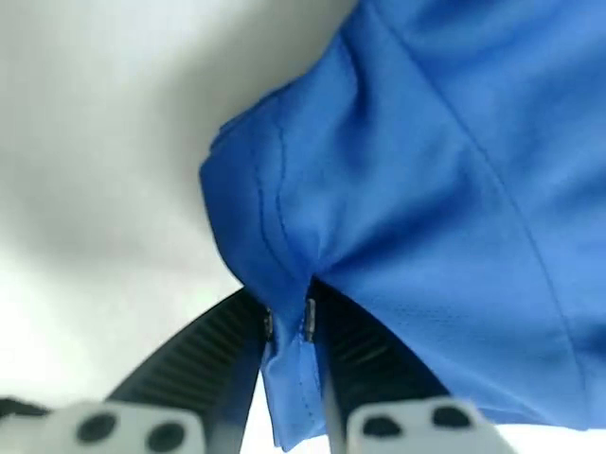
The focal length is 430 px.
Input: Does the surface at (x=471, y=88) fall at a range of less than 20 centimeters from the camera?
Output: Yes.
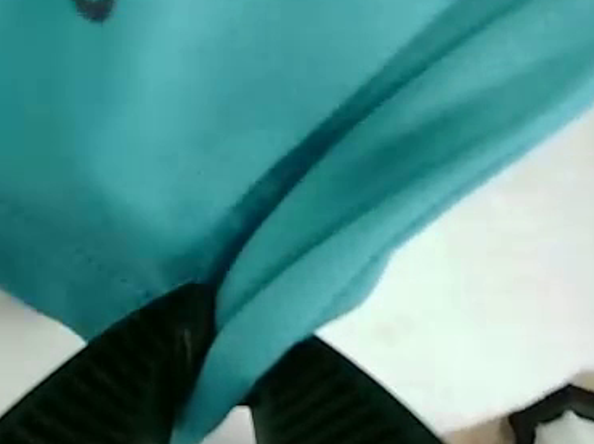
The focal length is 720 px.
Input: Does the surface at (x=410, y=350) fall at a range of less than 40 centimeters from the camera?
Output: Yes.
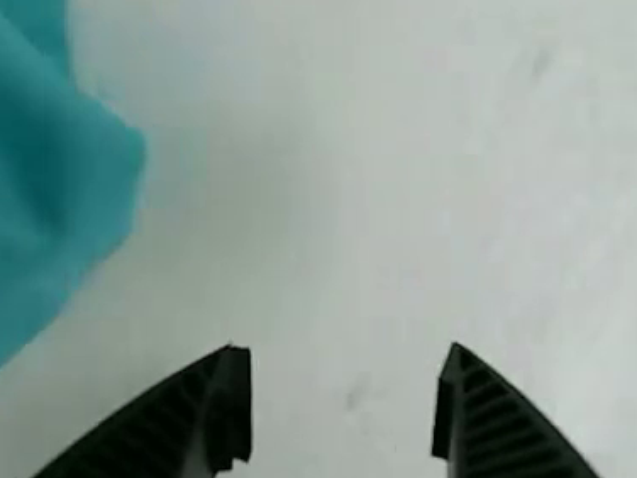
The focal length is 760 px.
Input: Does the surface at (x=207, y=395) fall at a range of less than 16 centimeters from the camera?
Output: Yes.
